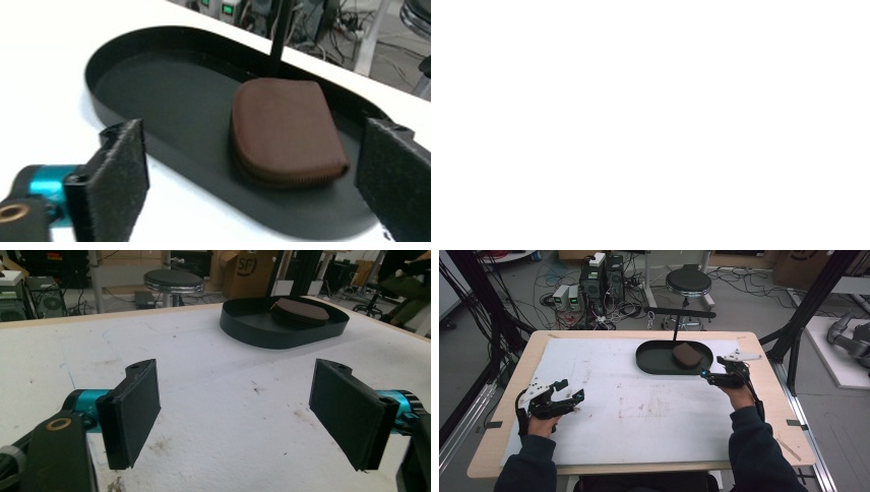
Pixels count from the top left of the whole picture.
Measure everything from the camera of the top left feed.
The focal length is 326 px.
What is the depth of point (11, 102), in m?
0.299
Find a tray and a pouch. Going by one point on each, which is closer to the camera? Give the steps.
Tray: at (157, 75), depth ≈ 34.2 cm
Pouch: at (288, 132), depth ≈ 25.3 cm
Depths: 25.3 < 34.2
Closer to the camera: pouch
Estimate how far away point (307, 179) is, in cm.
23.7
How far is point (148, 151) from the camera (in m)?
0.261
